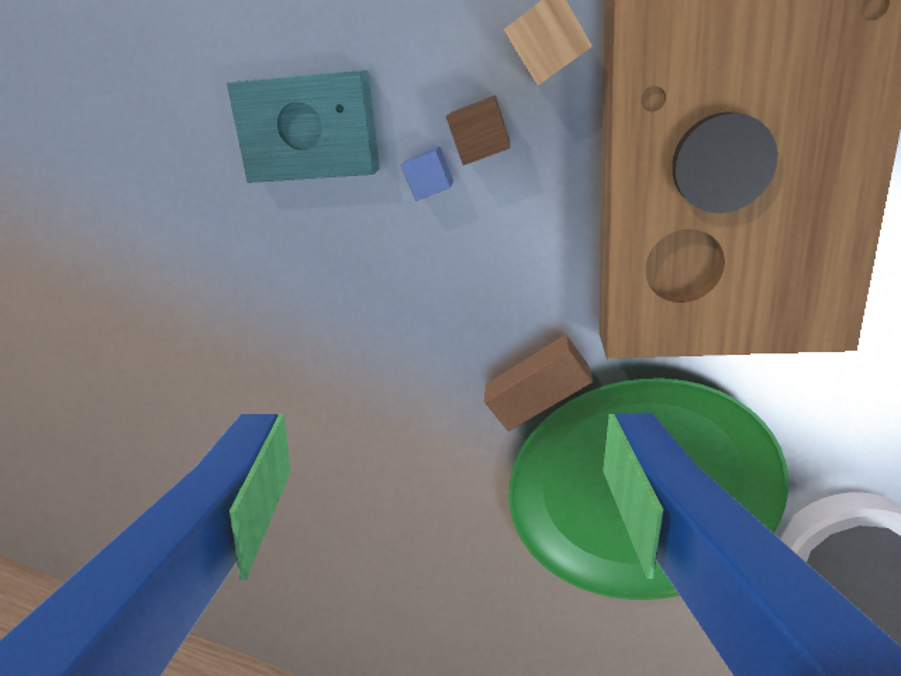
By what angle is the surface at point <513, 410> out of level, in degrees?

0

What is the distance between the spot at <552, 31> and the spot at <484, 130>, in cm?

5.5

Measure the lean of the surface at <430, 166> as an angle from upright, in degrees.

90

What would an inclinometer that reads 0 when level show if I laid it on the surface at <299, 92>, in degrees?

0

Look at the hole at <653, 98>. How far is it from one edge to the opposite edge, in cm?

1.2

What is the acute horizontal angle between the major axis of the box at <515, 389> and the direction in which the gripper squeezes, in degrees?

38

